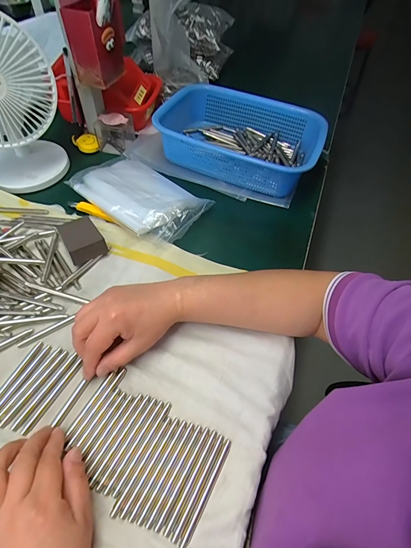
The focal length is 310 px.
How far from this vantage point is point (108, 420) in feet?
1.061

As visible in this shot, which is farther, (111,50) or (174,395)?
(111,50)

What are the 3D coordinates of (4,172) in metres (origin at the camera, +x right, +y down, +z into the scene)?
(-0.347, -0.176, 0.538)

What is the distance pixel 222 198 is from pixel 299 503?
1.398ft

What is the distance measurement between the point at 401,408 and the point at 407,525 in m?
0.069

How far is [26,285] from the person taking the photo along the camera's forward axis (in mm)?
407

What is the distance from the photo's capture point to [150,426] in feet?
1.054

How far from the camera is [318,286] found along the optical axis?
0.361 m

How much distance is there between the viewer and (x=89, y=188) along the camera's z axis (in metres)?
0.506

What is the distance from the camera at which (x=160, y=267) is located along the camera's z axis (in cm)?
44.1

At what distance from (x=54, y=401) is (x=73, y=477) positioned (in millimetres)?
93

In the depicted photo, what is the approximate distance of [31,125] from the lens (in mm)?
478

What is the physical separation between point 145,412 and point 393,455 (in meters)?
0.226

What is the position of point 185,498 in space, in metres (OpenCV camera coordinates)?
(-0.019, 0.207, 0.287)

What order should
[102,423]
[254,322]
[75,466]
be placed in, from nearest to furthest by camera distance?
[75,466] → [102,423] → [254,322]

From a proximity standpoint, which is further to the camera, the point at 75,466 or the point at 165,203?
the point at 165,203

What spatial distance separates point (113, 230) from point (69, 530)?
364 millimetres

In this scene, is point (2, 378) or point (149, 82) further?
point (149, 82)

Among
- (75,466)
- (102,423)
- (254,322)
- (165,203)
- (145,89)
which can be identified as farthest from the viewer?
(145,89)

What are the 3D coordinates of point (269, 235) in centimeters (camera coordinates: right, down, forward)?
(10.2, -6.2, 49.8)

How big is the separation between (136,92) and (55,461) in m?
0.666

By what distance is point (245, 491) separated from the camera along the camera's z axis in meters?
0.295

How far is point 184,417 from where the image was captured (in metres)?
0.329
